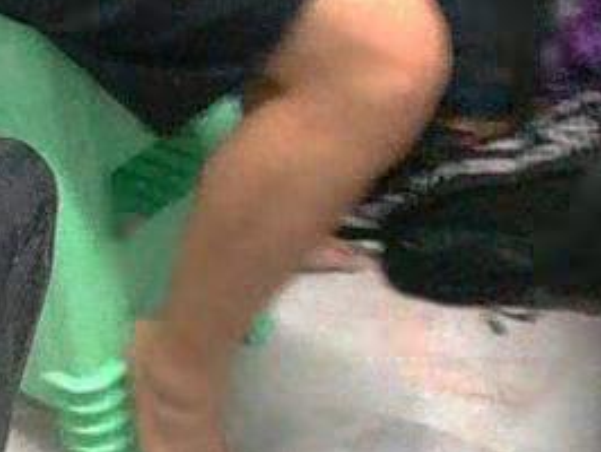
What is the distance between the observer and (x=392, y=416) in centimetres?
103.2

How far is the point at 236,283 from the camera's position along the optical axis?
2.364 feet

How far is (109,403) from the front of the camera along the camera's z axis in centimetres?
88.9

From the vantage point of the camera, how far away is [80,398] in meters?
0.88

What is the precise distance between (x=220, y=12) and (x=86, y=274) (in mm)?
323

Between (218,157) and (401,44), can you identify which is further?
(218,157)

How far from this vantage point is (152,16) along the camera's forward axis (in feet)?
1.99

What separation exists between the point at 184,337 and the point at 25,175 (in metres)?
0.70

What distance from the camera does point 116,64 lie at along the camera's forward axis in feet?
2.14

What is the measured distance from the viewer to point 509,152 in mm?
1105

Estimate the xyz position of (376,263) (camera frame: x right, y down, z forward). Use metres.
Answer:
(0.101, 0.048, 1.224)

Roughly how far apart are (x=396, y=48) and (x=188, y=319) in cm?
29.6

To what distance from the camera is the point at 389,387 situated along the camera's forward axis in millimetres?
1064

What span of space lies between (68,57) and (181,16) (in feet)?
0.45

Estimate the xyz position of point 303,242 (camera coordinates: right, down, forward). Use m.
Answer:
(0.003, 0.012, 0.693)

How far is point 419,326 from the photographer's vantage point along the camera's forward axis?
1.14m

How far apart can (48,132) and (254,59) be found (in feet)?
0.72

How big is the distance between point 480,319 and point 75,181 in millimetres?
575

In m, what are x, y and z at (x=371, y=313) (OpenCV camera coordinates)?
(0.089, 0.107, 1.160)
